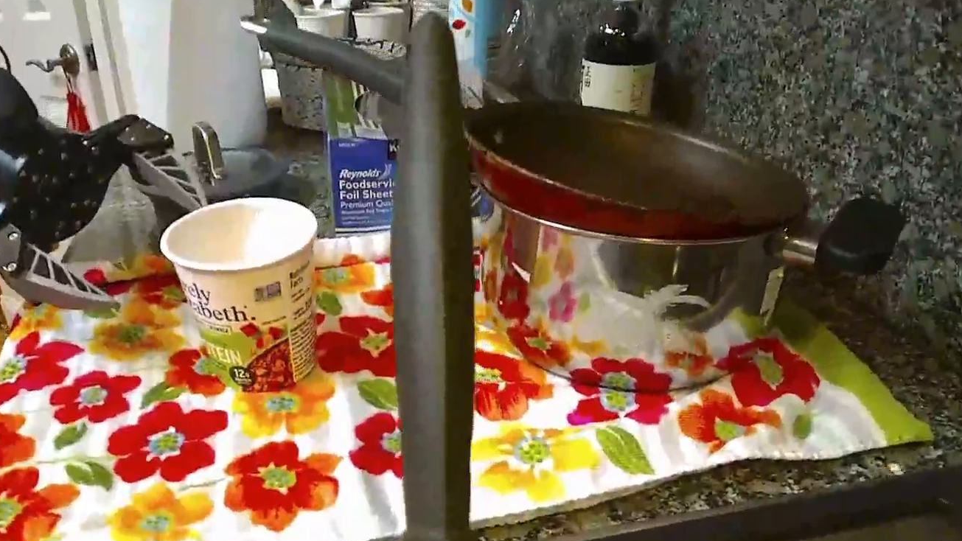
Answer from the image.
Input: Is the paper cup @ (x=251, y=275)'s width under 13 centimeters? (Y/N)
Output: Y.
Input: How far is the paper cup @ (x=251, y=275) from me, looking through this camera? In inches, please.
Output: Approximately 15.1 inches.
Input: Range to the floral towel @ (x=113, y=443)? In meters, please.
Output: Approximately 0.397 meters.
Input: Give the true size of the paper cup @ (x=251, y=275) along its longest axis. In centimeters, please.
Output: Approximately 11.8 centimeters.
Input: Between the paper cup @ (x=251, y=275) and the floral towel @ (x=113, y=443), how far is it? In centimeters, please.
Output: Approximately 12.4 centimeters.
